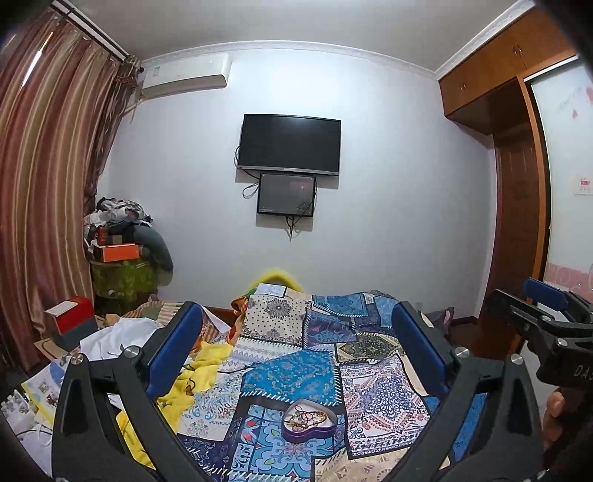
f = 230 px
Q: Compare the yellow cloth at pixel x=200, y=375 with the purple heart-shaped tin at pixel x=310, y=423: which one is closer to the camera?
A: Should be the purple heart-shaped tin.
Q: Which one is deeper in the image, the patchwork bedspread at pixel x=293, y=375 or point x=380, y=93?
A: Point x=380, y=93 sits farther back.
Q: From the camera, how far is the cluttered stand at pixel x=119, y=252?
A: 116.1 centimetres or so.
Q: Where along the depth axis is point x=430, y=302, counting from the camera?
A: Point x=430, y=302 sits about 179.0 centimetres away.
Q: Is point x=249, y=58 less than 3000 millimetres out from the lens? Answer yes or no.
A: yes
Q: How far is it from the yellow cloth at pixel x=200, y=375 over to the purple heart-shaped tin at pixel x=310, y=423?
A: Just about 33.5 centimetres.
